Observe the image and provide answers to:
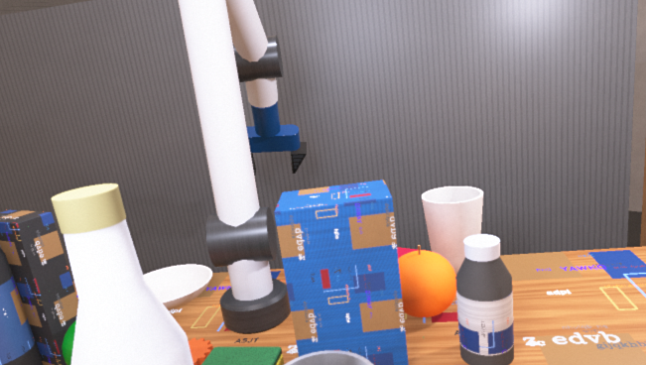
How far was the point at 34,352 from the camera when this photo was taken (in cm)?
49.3

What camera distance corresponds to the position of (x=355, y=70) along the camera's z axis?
3.150ft

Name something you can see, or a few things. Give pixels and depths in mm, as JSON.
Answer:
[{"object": "box", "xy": [344, 272], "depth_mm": 403}, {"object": "bottle", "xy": [123, 331], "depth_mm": 238}, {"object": "cup", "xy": [452, 220], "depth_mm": 538}]

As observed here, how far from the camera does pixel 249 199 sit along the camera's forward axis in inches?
20.47

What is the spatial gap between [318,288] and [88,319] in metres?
0.204

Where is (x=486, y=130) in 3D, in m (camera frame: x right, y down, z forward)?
(0.328, -0.104, 0.946)

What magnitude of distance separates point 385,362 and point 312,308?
0.085 m

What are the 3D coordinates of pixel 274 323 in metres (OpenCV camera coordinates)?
(-0.055, 0.159, 0.533)

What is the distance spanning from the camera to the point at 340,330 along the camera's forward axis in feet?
1.367

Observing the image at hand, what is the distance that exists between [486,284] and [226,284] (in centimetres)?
39.6

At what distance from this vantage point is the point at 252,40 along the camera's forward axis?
658 mm

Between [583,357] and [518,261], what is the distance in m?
0.213

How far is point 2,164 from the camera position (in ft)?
3.765

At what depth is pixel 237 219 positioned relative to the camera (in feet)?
1.694

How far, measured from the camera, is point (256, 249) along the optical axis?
515mm
